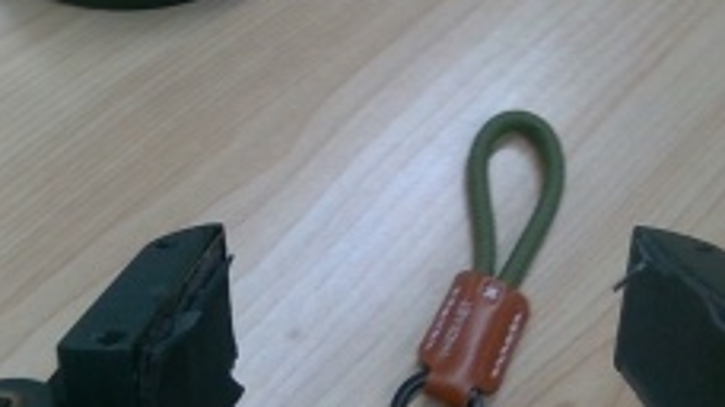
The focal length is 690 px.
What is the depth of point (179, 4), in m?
0.250
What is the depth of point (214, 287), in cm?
9.9
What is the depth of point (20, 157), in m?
0.228
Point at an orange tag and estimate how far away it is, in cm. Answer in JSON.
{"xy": [465, 351], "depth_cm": 20.3}
